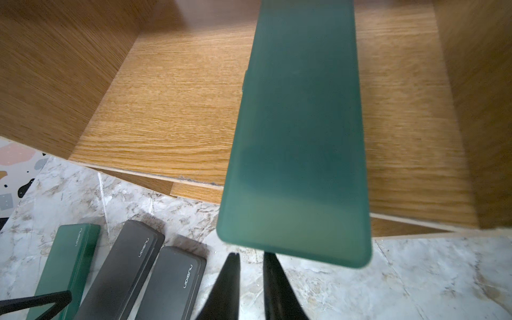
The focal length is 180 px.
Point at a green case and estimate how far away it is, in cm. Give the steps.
Location: (64, 275)
Endpoints: (45, 263), (87, 276)
Size in the image = √((87 − 45)² + (276 − 263)²) = 44 px
Actual size ≈ 7.7 cm
Distance from the camera = focal length × actual size / size in the image = 180 × 7.7 / 44 = 31.5 cm
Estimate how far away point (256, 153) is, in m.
0.096
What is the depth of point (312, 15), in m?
0.124
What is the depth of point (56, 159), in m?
0.449
